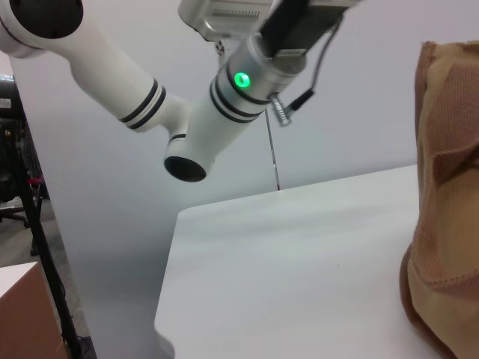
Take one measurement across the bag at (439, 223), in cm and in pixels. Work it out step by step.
True size ~ 24.3 cm
Endpoints: (439, 44), (439, 339)
Size in pixels = 339 - 44 = 295 px
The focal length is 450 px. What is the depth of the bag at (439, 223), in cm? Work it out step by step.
Depth = focal length * true size / size in pixels = 450 * 24.3 / 295 = 37.1 cm
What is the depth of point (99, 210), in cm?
83.5
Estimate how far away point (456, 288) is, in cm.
30.8
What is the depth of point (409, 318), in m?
0.409
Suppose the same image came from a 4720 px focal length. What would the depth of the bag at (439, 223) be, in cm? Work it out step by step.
Depth = focal length * true size / size in pixels = 4720 * 24.3 / 295 = 388.8 cm
